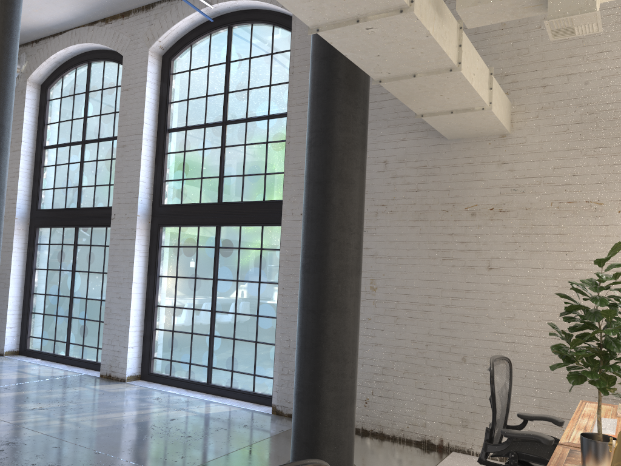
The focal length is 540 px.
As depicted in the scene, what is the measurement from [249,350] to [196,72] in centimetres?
397

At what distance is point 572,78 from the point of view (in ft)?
15.7

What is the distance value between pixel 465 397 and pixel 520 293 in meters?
1.10

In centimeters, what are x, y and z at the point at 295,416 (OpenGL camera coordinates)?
(-13, -143, -440)

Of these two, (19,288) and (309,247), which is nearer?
(309,247)

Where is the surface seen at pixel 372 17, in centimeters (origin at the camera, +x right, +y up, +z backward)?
(34, 121, -290)

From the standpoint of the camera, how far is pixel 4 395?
6371 mm

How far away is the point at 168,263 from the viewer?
7647 millimetres

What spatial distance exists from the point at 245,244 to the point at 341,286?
2.87 m

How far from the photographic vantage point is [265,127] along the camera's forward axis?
694 cm

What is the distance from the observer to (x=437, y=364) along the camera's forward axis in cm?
522

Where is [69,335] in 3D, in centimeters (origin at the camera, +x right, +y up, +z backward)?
(-388, -151, -865)

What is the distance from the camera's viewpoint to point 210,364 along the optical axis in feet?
23.2

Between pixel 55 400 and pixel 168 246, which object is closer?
pixel 55 400

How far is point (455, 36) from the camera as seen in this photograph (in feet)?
11.5

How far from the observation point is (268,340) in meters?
6.65

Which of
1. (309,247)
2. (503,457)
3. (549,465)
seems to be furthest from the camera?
(503,457)

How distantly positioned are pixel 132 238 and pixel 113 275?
64cm

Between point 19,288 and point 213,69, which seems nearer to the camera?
point 213,69

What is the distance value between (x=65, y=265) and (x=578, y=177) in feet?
25.2

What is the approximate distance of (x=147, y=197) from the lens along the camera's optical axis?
7.74m

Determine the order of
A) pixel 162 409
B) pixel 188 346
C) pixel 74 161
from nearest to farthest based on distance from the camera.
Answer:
pixel 162 409, pixel 188 346, pixel 74 161

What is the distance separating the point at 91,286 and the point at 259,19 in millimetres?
4784
